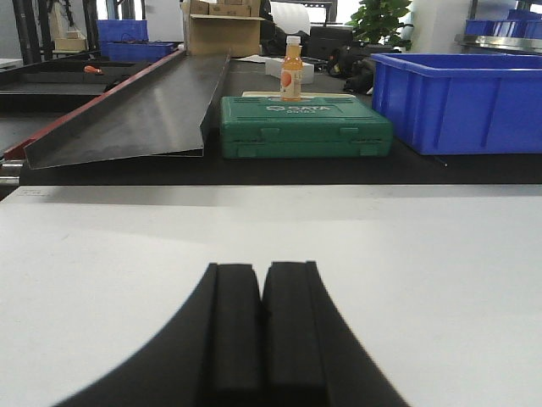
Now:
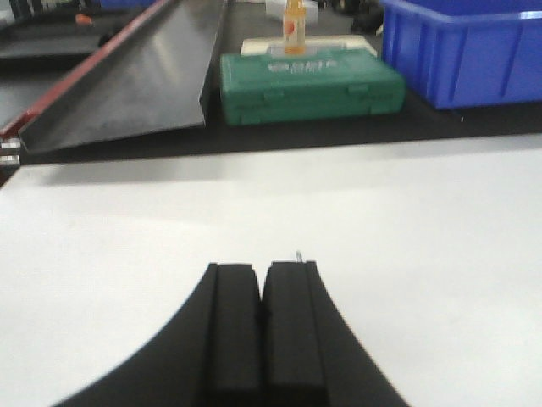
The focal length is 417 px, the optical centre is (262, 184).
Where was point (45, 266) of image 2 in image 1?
[36, 271]
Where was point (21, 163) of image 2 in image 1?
[20, 183]
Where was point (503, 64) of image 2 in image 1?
[483, 116]
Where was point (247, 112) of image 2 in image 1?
[244, 146]
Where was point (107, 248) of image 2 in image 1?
[99, 259]
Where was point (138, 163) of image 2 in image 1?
[135, 188]
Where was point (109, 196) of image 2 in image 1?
[105, 214]
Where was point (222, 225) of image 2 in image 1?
[213, 244]
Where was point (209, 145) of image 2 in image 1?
[205, 175]
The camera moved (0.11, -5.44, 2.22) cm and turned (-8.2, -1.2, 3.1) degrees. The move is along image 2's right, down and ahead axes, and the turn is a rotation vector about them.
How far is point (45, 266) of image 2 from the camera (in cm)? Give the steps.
Match in image 1: (36, 271)
Lens distortion: small
With the camera's turn undone = (36, 271) rotated by (8.2, 1.2, -3.1) degrees = (55, 221)
Shift in y = 221 - 266 = -45 px
Pixels from centre = 221 - 184 = 37 px
Depth = (focal length × move down - pixels from centre × move ahead) / shift = (417 × (-5.44) - 37 × 2.22) / (-45) = (-2268.48 - 82.14) / (-45) = -2350.62 / (-45) = 52.2 cm
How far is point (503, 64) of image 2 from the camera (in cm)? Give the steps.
Match in image 1: (483, 116)
Lens distortion: small
With the camera's turn undone = (483, 116) rotated by (8.2, 1.2, -3.1) degrees = (497, 39)
Shift in y = 39 - 64 = -25 px
Pixels from centre = 39 - 184 = -145 px
Depth = (focal length × move down - pixels from centre × move ahead) / shift = (417 × (-5.44) - (-145) × 2.22) / (-25) = (-2268.48 - (-321.9)) / (-25) = -1946.58 / (-25) = 77.9 cm
